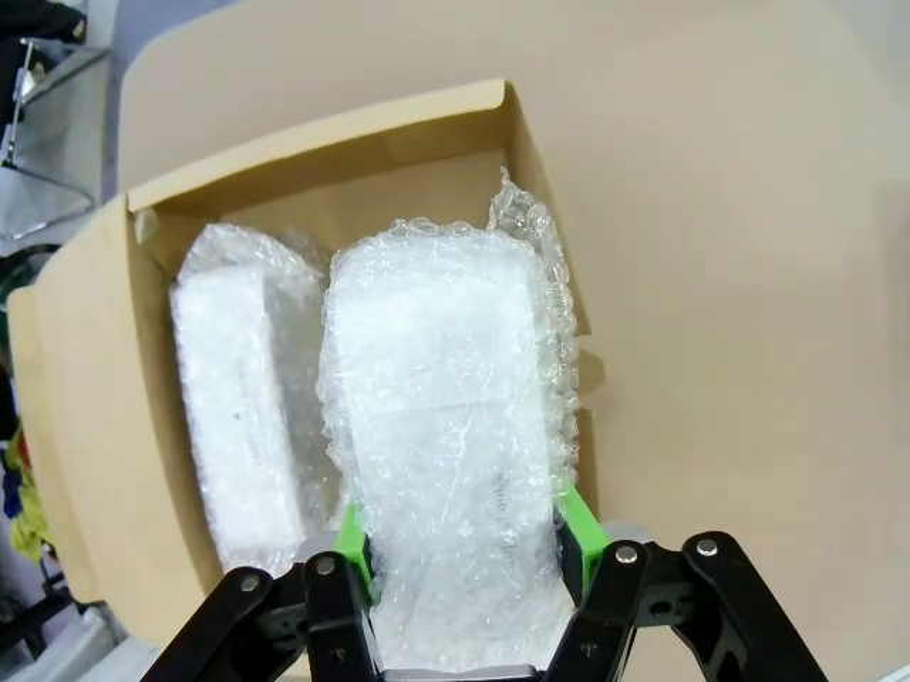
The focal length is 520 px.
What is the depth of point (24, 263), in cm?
108.5
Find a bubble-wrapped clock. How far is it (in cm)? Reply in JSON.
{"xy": [444, 455], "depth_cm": 11.7}
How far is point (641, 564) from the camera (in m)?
0.10
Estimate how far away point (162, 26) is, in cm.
120.4
